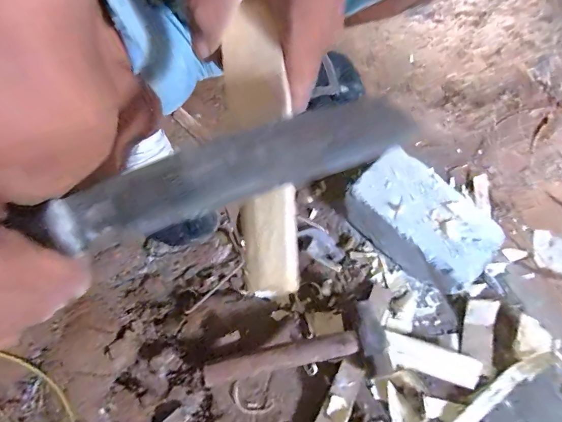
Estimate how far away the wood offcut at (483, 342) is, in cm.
48.0
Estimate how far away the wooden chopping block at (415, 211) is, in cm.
51.4
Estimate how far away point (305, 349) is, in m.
0.422
